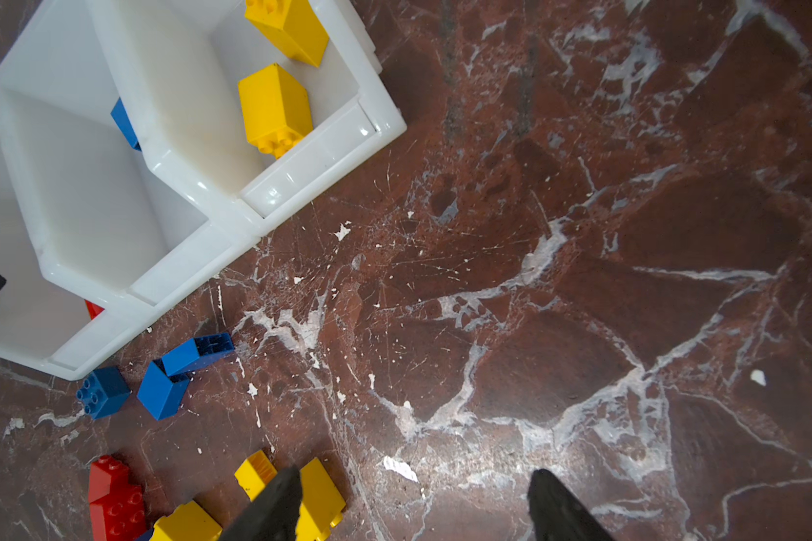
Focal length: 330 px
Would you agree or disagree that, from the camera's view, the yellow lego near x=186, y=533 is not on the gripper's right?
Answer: Agree
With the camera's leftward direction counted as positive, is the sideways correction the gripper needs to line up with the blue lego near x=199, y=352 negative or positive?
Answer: Positive
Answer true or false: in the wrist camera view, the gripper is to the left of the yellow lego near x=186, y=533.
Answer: False
